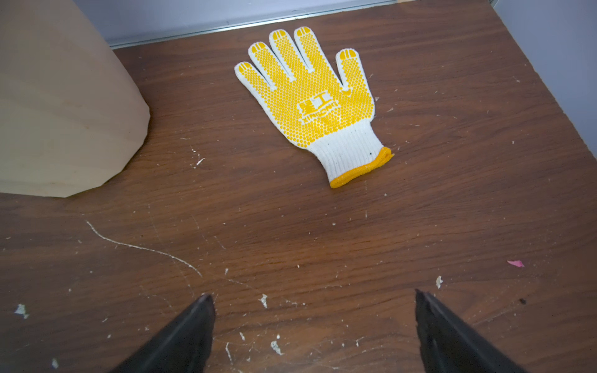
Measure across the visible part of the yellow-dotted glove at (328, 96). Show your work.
True size ~ 13.2 cm
Edge pixels: (282, 132), (363, 69)
Apparent size = sqrt((363 - 282)**2 + (132 - 69)**2) = 103 px
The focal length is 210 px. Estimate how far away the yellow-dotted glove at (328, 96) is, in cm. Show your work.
Distance from the camera = focal length * true size / apparent size = 210 * 13.2 / 103 = 26.9 cm
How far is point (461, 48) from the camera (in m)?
0.287
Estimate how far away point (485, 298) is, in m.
0.192
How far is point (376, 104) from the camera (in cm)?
25.8
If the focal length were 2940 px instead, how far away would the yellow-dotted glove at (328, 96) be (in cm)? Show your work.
Distance from the camera = focal length * true size / apparent size = 2940 * 13.2 / 103 = 376.8 cm
